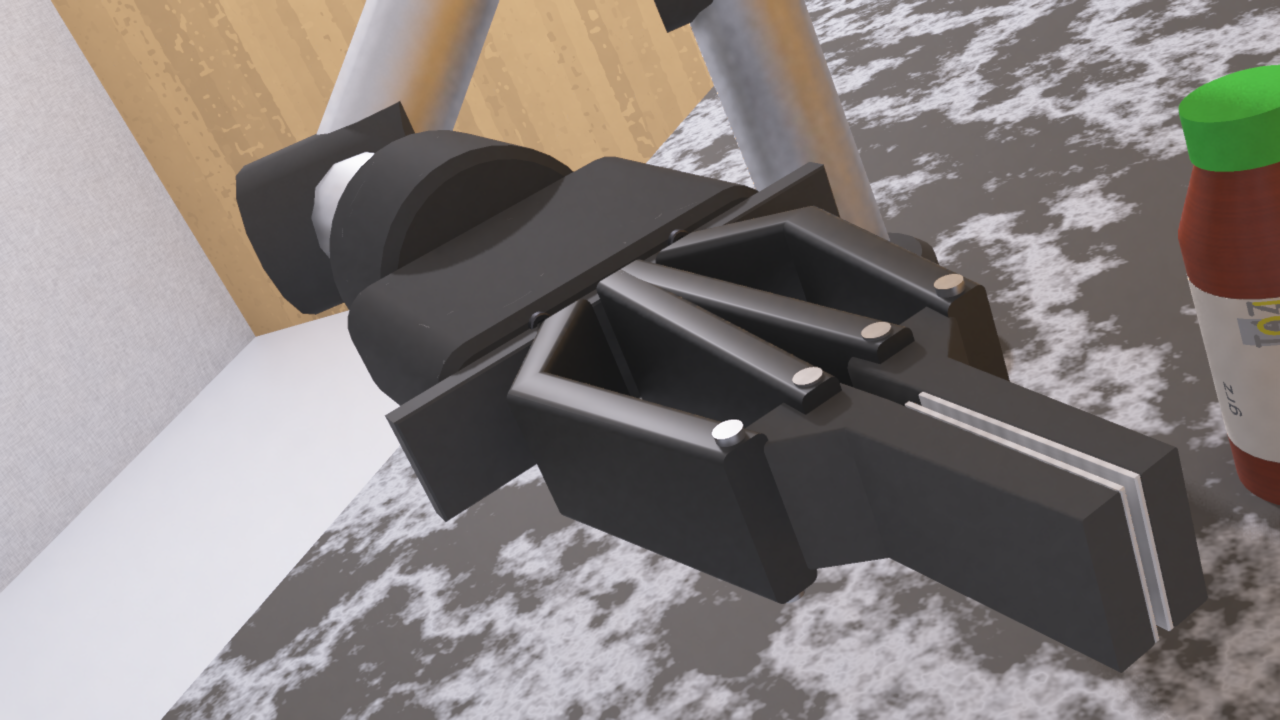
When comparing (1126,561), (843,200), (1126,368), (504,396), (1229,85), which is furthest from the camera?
(843,200)

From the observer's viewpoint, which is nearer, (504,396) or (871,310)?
(871,310)

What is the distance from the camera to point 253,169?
399mm

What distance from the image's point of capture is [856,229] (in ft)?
0.75

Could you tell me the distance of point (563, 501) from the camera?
0.23 m

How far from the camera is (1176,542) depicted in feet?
0.51

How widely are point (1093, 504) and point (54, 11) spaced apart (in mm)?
3518

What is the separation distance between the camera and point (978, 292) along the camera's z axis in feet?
0.65

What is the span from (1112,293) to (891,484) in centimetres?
32.6

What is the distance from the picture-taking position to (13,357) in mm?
2886

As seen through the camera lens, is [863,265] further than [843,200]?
No

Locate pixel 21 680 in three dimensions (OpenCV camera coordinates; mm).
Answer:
(-1120, 580, 2335)

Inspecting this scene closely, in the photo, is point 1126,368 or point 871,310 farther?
point 1126,368

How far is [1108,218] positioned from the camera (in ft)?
1.71

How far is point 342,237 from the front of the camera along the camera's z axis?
1.070 feet

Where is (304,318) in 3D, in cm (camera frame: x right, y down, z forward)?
(-91.6, -11.3, 352.3)

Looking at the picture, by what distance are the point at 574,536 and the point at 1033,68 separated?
15.73 inches

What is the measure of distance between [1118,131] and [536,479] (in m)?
0.31

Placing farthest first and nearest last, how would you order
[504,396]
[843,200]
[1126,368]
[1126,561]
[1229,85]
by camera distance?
1. [843,200]
2. [1126,368]
3. [1229,85]
4. [504,396]
5. [1126,561]

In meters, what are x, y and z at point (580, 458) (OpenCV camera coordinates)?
(-0.010, 0.016, 0.215)

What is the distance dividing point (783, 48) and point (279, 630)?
292 millimetres

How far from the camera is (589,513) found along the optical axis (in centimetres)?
22.5
